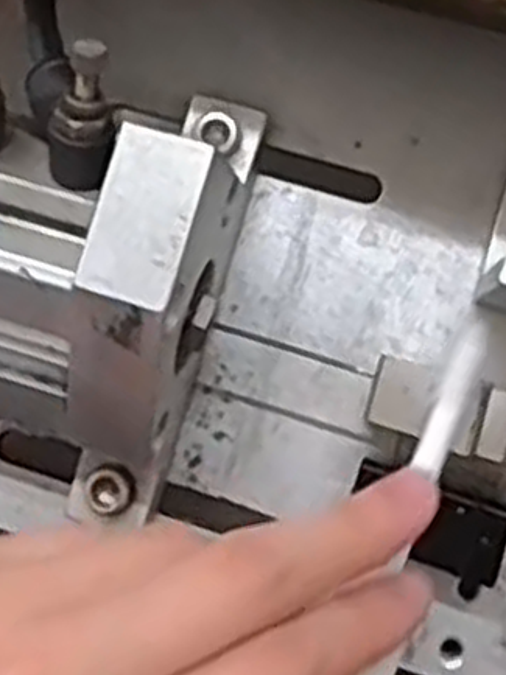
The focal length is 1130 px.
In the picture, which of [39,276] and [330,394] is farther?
[330,394]

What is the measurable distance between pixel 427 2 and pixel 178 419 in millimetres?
134

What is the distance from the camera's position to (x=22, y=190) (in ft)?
0.790

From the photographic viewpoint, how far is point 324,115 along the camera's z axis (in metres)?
0.294

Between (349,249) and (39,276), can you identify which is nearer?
(39,276)

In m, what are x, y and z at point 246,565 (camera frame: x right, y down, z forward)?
(-0.001, 0.040, 0.210)

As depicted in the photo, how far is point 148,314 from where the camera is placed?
9.01 inches

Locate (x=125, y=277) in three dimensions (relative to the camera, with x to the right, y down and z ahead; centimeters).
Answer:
(-2.6, -1.2, 22.9)

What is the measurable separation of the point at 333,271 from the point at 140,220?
3.05 inches

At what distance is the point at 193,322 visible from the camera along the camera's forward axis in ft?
0.842

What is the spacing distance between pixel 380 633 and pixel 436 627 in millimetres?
62

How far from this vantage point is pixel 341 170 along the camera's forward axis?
0.293 metres

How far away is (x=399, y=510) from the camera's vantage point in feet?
0.782

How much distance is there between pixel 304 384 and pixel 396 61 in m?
0.091

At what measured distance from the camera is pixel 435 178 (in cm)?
28.8

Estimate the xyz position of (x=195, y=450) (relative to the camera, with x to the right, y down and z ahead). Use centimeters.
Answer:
(-1.5, 2.8, 29.5)

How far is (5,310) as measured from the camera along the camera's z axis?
0.245 m

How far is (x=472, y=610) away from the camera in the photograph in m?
0.287

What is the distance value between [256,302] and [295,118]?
0.163 ft

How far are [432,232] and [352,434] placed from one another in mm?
55
